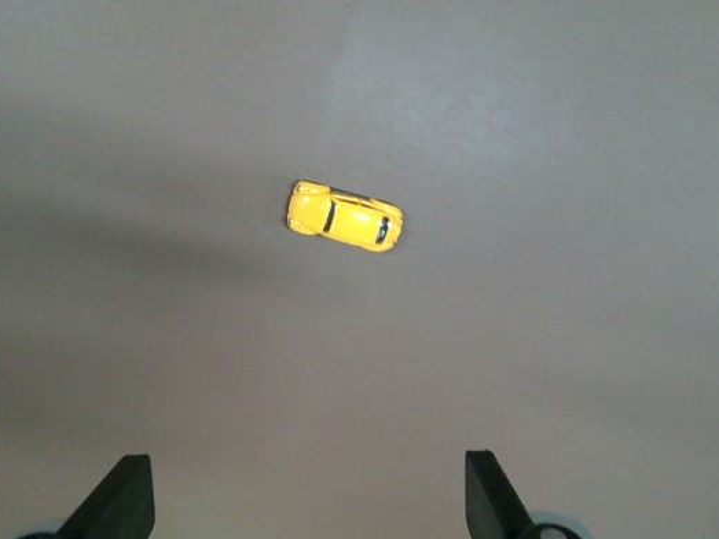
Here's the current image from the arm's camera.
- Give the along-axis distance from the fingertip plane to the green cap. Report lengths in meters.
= no green cap in this image
